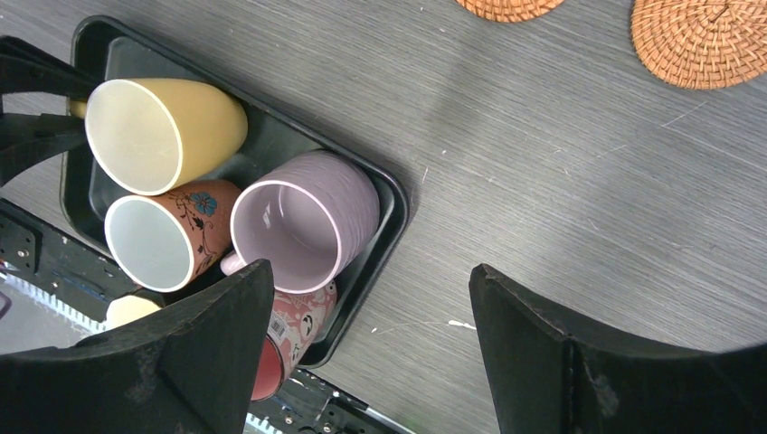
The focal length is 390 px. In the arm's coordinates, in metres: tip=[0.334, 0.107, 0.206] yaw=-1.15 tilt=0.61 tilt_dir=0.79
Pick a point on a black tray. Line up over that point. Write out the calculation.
Black tray: at (116, 53)
Spot straight below the gripper: (431, 174)
Offset right in the image ≈ -0.303 m
Offset up in the image ≈ 0.103 m
Image right, in the arm's axes = (cos(yaw), sin(yaw)) = (cos(-1.15), sin(-1.15)) = (0.408, -0.913)
Image up, in the arm's axes = (-sin(yaw), cos(yaw)) = (0.913, 0.408)
Move = offset right * image right + offset up * image up = -0.303 * (0.408, -0.913) + 0.103 * (0.913, 0.408) = (-0.030, 0.319) m
Goal = tip + move = (0.334, 0.107) + (-0.030, 0.319) = (0.304, 0.426) m
Length of the move = sqrt((-0.030)^2 + 0.319^2) = 0.320 m
Lined up before moving (within 0.02 m)? 0.320 >= 0.02, so no
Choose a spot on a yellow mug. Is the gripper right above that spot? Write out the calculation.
Yellow mug: at (166, 124)
Spot straight below the gripper: (431, 174)
Offset right in the image ≈ -0.170 m
Offset up in the image ≈ 0.046 m
Image right, in the arm's axes = (cos(yaw), sin(yaw)) = (cos(-1.15), sin(-1.15)) = (0.408, -0.913)
Image up, in the arm's axes = (-sin(yaw), cos(yaw)) = (0.913, 0.408)
Move = offset right * image right + offset up * image up = -0.170 * (0.408, -0.913) + 0.046 * (0.913, 0.408) = (-0.027, 0.174) m
Goal = tip + move = (0.334, 0.107) + (-0.027, 0.174) = (0.307, 0.281) m
Length of the move = sqrt((-0.027)^2 + 0.174^2) = 0.176 m
Lined up (within 0.02 m)? 0.176 >= 0.02, so no
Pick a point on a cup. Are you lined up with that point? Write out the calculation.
Cup: at (305, 212)
Spot straight below the gripper: (431, 174)
Offset right in the image ≈ -0.117 m
Offset up in the image ≈ -0.042 m
Image right, in the arm's axes = (cos(yaw), sin(yaw)) = (cos(-1.15), sin(-1.15)) = (0.408, -0.913)
Image up, in the arm's axes = (-sin(yaw), cos(yaw)) = (0.913, 0.408)
Move = offset right * image right + offset up * image up = -0.117 * (0.408, -0.913) + (-0.042) * (0.913, 0.408) = (-0.086, 0.090) m
Goal = tip + move = (0.334, 0.107) + (-0.086, 0.090) = (0.248, 0.197) m
Length of the move = sqrt((-0.086)^2 + 0.090^2) = 0.124 m
Lined up (within 0.02 m)? 0.124 >= 0.02, so no
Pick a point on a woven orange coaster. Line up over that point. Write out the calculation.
Woven orange coaster: at (698, 38)
Spot straight below the gripper: (431, 174)
Offset right in the image ≈ 0.169 m
Offset up in the image ≈ 0.099 m
Image right, in the arm's axes = (cos(yaw), sin(yaw)) = (cos(-1.15), sin(-1.15)) = (0.408, -0.913)
Image up, in the arm's axes = (-sin(yaw), cos(yaw)) = (0.913, 0.408)
Move = offset right * image right + offset up * image up = 0.169 * (0.408, -0.913) + 0.099 * (0.913, 0.408) = (0.159, -0.114) m
Goal = tip + move = (0.334, 0.107) + (0.159, -0.114) = (0.493, -0.007) m
Length of the move = sqrt(0.159^2 + (-0.114)^2) = 0.196 m
Lined up before moving (within 0.02 m)? 0.196 >= 0.02, so no
